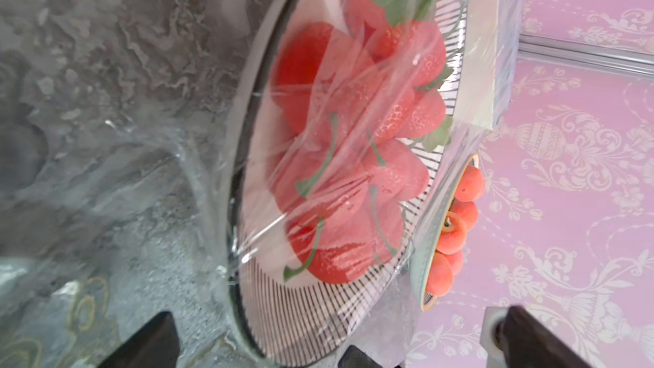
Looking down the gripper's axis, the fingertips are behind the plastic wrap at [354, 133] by 4.9 cm.
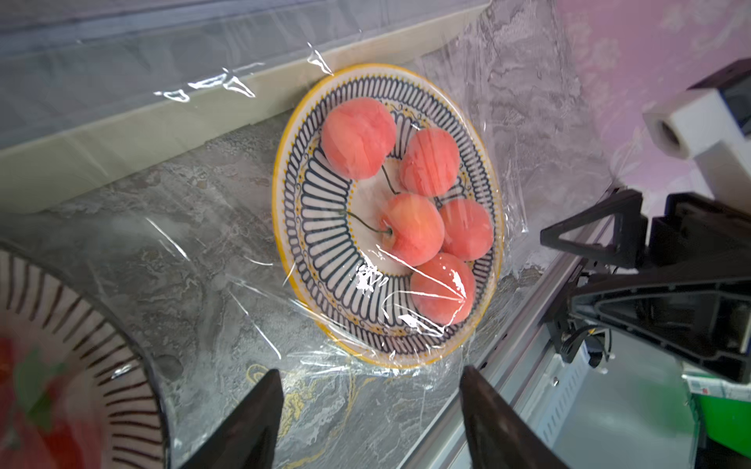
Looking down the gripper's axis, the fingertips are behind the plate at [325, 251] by 9.6 cm.
